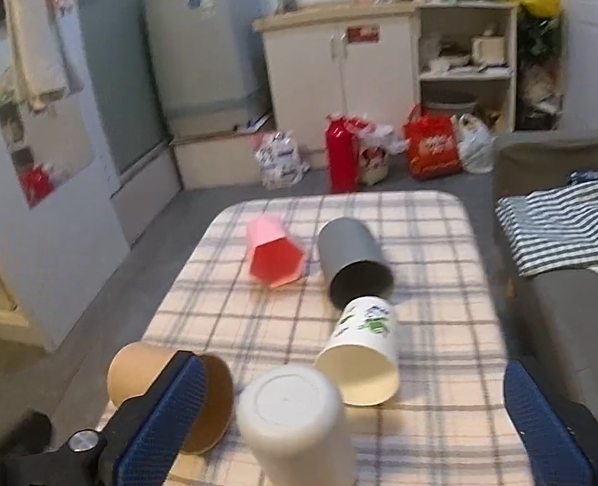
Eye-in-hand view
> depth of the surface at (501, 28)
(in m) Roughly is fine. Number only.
1.7
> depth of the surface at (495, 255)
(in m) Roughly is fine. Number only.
1.3
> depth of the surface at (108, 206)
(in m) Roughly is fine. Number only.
1.6
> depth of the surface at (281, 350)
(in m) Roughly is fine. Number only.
0.4
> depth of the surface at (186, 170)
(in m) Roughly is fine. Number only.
2.2
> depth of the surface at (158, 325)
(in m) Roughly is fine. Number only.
0.5
